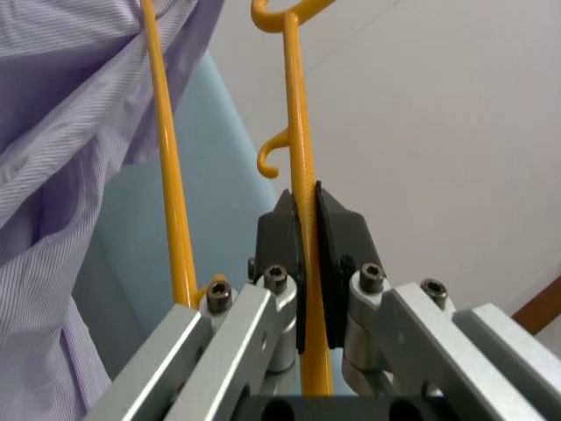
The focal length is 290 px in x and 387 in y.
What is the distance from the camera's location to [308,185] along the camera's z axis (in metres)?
0.138

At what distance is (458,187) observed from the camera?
0.762 metres

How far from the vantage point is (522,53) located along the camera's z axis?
77.9 cm

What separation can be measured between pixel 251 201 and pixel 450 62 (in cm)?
62.3

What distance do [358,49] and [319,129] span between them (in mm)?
205

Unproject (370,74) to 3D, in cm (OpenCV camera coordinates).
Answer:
(25.2, -28.2, 77.2)

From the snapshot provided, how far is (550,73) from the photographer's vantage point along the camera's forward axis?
77.5 centimetres

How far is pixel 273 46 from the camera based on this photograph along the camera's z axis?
0.747m

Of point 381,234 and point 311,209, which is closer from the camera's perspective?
point 311,209

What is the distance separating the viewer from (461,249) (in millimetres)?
750

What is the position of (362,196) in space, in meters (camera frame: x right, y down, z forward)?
(0.222, -0.032, 0.745)

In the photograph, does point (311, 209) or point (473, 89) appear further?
point (473, 89)

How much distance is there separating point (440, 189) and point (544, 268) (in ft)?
1.045

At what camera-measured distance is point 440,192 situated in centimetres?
76.0

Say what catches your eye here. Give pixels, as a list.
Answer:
- hanger (294, 114)

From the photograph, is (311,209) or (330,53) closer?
(311,209)

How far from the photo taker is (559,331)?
2.263 feet

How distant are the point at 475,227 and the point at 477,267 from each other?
0.081 m
